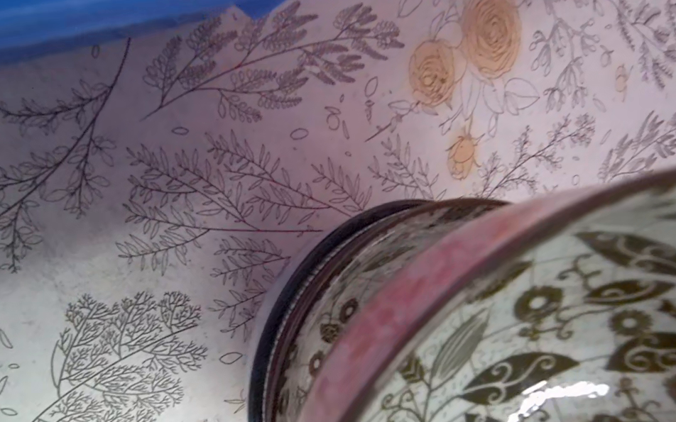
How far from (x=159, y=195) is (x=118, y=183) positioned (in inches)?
0.55

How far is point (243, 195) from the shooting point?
0.623ft

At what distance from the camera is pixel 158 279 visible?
0.572 ft

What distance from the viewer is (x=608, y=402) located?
12.3 centimetres

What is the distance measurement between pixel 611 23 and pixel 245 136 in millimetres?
229

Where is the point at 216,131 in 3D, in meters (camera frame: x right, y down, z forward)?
(-0.046, -0.026, 0.184)

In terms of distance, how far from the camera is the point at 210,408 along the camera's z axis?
0.185 meters

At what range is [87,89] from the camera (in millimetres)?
162

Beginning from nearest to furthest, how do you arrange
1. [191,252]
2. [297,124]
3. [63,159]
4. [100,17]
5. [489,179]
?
[100,17] → [63,159] → [191,252] → [297,124] → [489,179]

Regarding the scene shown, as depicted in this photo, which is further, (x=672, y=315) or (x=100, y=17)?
(x=672, y=315)

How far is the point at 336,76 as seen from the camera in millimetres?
208

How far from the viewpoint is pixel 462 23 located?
0.241 meters

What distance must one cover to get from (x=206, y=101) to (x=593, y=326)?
0.143m

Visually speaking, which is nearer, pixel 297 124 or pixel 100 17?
pixel 100 17

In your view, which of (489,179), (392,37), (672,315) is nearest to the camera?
(672,315)

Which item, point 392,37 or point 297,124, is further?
point 392,37

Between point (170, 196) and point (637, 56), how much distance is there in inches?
11.32

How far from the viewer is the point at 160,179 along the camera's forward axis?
174mm

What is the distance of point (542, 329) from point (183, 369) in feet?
0.432

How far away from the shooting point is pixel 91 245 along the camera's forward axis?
0.163m

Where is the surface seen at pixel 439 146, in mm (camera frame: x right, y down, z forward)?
(48, -27, 239)

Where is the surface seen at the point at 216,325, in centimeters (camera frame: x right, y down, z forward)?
(-4.9, 4.4, 18.6)

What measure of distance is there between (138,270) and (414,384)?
11.0cm
